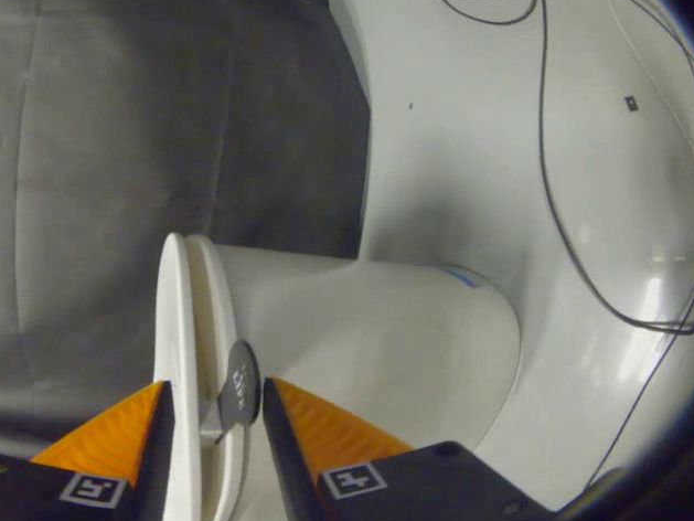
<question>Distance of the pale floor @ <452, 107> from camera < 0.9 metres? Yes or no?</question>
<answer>yes</answer>
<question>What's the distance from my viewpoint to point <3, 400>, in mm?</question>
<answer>424</answer>
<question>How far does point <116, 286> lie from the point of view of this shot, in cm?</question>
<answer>45.8</answer>
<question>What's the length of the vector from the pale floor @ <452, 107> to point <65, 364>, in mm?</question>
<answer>756</answer>
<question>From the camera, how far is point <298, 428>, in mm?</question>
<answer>100</answer>
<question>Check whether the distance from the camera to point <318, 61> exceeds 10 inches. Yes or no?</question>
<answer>yes</answer>
